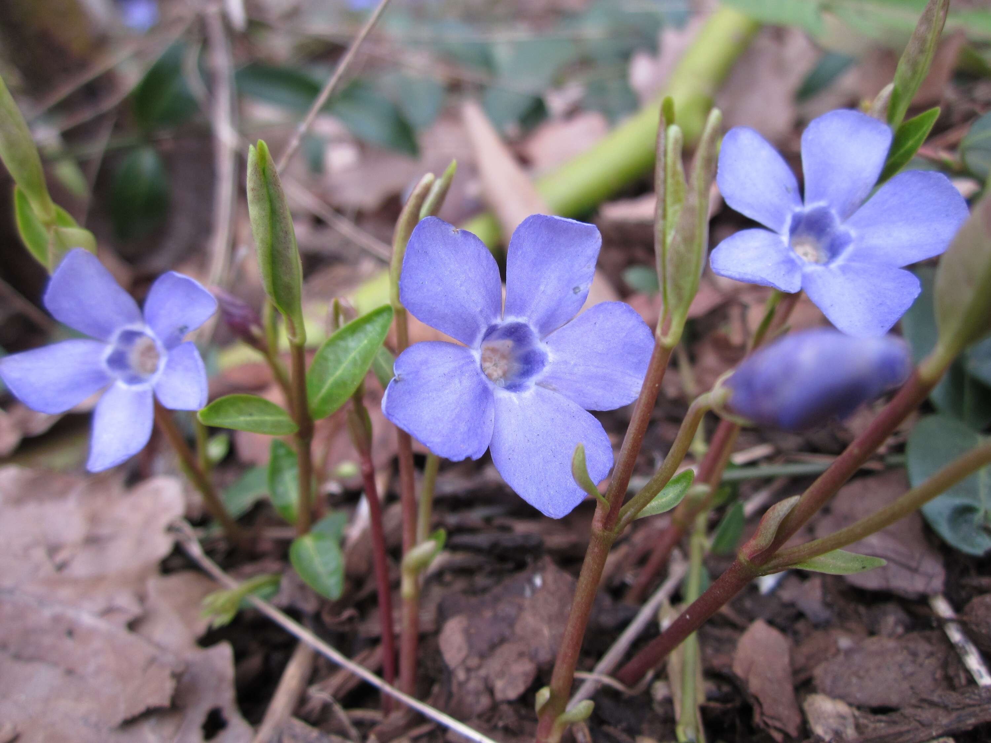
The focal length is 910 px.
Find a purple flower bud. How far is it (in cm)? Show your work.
Pixel: (815, 377)
Opposite edges: (729, 397), (908, 356)
Apparent span = sqrt((908 - 729)^2 + (397 - 356)^2) = 184 px
Real span: about 1.3 cm
Distance = focal length * real span / apparent span = 910 * 1.3 / 184 = 6.4 cm
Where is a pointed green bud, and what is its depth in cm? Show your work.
Pixel: (275, 241)
Opposite edges: (258, 142), (297, 344)
Apparent span = sqrt((297 - 258)^2 + (344 - 142)^2) = 206 px
Real span: about 1.8 cm
Distance = focal length * real span / apparent span = 910 * 1.8 / 206 = 8.0 cm
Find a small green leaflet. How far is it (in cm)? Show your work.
Pixel: (345, 362)
Opposite edges: (310, 414), (385, 305)
Apparent span = sqrt((385 - 310)^2 + (414 - 305)^2) = 132 px
Real span: about 1.3 cm
Distance = focal length * real span / apparent span = 910 * 1.3 / 132 = 9.0 cm
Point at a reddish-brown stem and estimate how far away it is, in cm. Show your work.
Pixel: (786, 529)
Opposite edges: (625, 684), (937, 374)
Apparent span = sqrt((937 - 625)^2 + (684 - 374)^2) = 440 px
Real span: about 3.6 cm
Distance = focal length * real span / apparent span = 910 * 3.6 / 440 = 7.4 cm
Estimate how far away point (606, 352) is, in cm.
8.5
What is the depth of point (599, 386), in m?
0.086
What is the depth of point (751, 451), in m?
0.123
